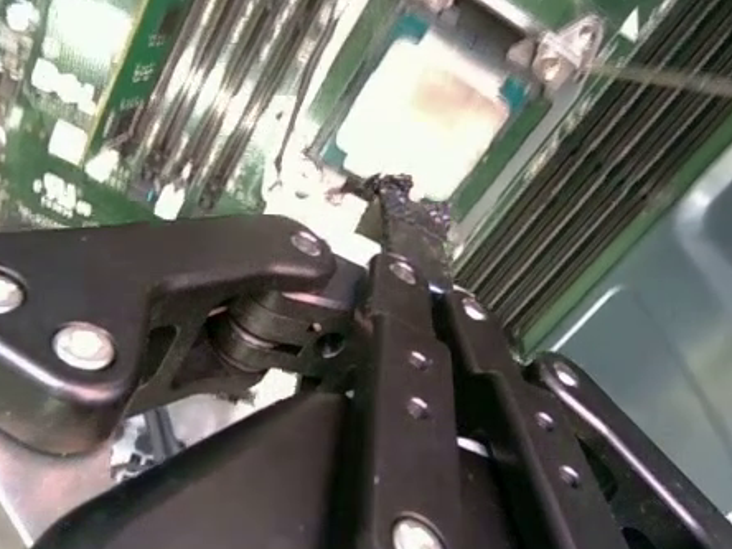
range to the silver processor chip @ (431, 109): 20.0 centimetres
